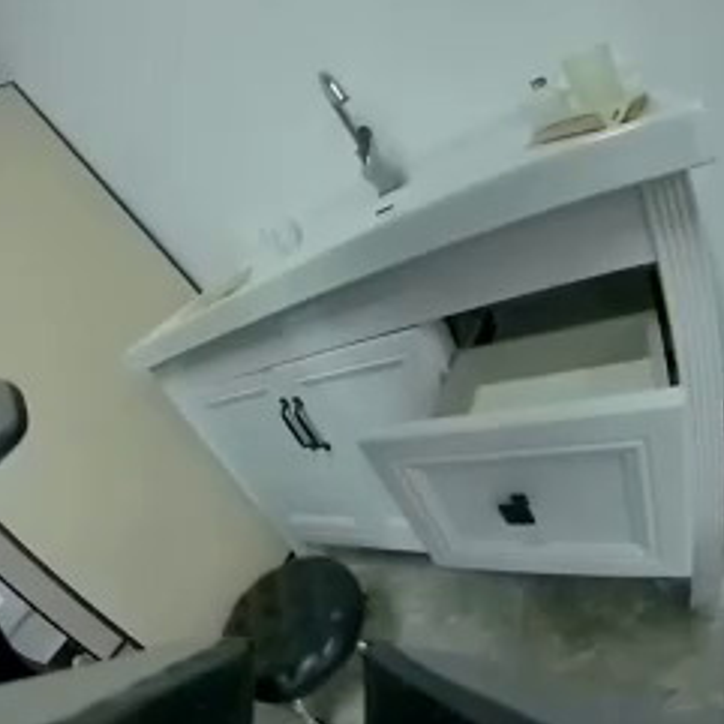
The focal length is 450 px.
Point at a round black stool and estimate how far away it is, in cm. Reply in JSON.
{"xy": [292, 620], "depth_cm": 87.2}
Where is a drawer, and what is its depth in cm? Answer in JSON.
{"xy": [533, 497], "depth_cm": 38.2}
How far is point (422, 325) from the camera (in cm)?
57.5
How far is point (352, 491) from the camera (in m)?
0.903
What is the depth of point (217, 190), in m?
1.116
